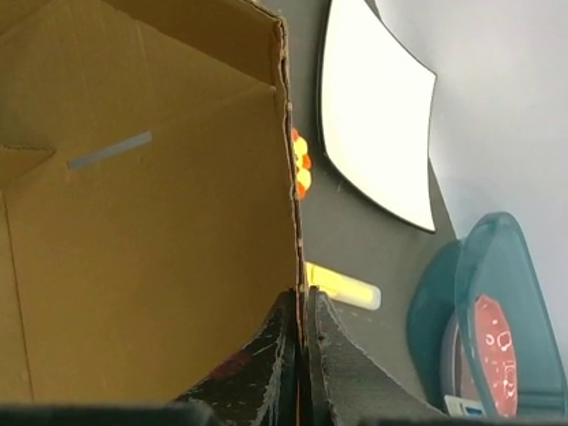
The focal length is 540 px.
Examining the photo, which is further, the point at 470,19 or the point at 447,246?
the point at 447,246

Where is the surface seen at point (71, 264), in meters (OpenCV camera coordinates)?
(-0.087, 0.021, 0.225)

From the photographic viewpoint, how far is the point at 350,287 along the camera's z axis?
0.476m

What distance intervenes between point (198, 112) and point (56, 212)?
0.278 ft

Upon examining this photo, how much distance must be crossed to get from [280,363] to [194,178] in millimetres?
110

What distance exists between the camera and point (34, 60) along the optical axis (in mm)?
235

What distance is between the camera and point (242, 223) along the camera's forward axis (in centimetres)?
18.0

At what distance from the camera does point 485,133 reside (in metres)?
0.661

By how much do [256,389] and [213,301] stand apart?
0.351 feet

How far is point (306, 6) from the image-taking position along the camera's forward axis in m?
0.510

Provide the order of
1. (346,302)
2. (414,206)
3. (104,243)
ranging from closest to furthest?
(104,243) < (346,302) < (414,206)

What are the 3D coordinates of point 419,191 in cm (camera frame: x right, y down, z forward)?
(15.5, -2.4, 60.2)

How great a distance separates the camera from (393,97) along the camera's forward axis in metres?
0.592

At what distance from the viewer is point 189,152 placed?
0.631ft

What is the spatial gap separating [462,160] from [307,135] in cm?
30.3

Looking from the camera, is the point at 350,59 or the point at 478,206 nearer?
the point at 350,59

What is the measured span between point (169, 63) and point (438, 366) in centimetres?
49.0

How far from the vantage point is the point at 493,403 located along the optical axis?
508 mm

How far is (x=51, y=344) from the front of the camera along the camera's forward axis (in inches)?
9.08

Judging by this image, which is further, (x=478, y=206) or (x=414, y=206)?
(x=478, y=206)

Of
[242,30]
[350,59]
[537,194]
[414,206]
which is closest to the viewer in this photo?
[242,30]

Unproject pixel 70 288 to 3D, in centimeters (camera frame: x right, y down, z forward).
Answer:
(-8.8, 3.1, 22.5)

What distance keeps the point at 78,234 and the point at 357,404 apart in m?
0.177
